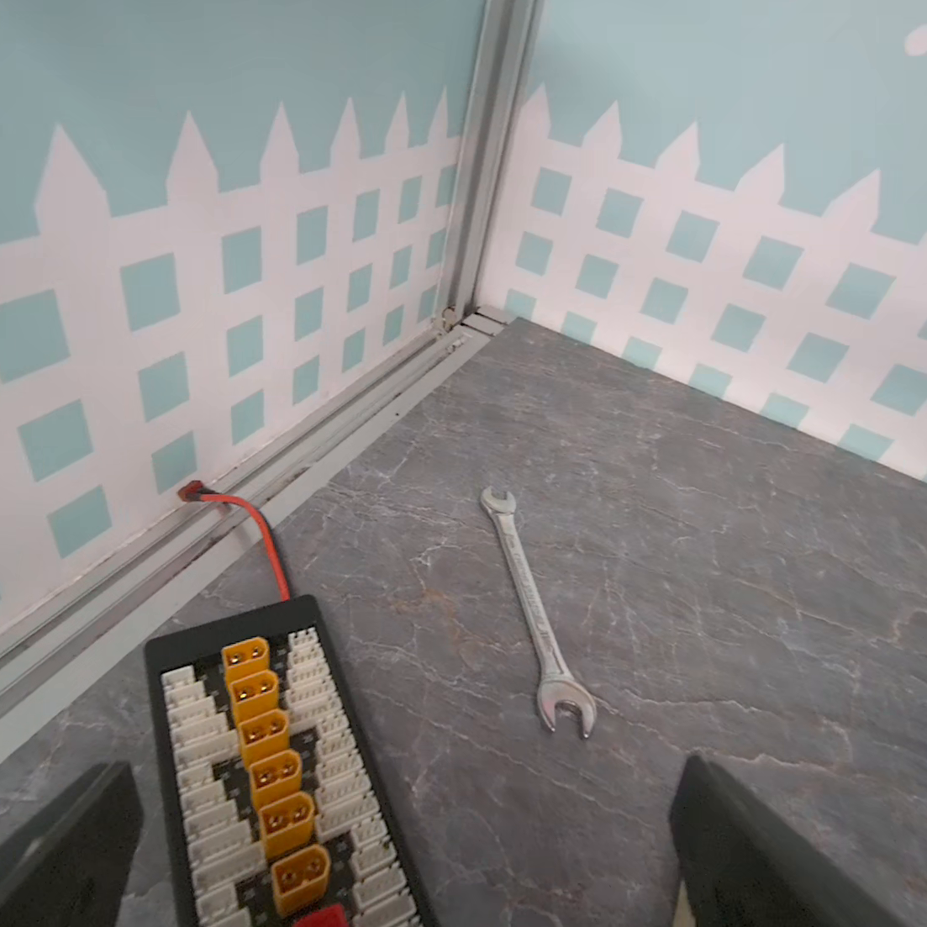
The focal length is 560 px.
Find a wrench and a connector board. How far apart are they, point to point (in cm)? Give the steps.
Wrench: at (538, 619), depth ≈ 25.7 cm
Connector board: at (283, 810), depth ≈ 16.9 cm
Gap across the image ≈ 10.4 cm
Depth gap = 25.7 - 16.9 = 8.8 cm
Distance = √(gap across the image² + depth gap²) = √(10.4² + 8.8²) = 13.6 cm
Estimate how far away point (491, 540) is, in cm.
29.2
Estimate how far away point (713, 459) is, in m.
0.377
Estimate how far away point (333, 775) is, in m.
0.185
